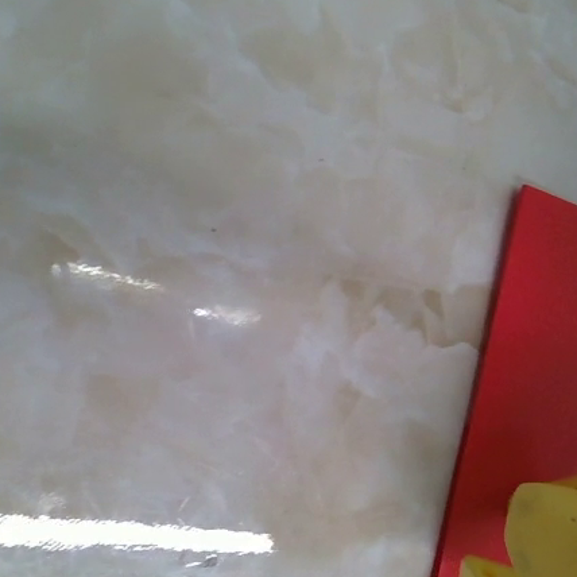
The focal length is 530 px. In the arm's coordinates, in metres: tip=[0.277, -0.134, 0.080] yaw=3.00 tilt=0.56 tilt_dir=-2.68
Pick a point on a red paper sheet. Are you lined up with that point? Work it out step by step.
Red paper sheet: at (541, 397)
Going straight down, the gripper lands at: (136, 399)
Error right in the picture: about 0.175 m
Error up in the picture: about -0.021 m
Picture right, in the arm's axes = (cos(yaw), sin(yaw)) = (cos(3.00), sin(3.00)) = (-0.990, 0.141)
Picture up, in the arm's axes = (-sin(yaw), cos(yaw)) = (-0.141, -0.990)
Move = error right * picture right + error up * picture up = 0.175 * (-0.990, 0.141) + (-0.021) * (-0.141, -0.990) = (-0.170, 0.045) m
Target = tip + move = (0.277, -0.134) + (-0.170, 0.045) = (0.107, -0.089) m
Distance to move = sqrt((-0.170)^2 + 0.045^2) = 0.176 m
Lined up (within 0.02 m)? 0.176 >= 0.02, so no
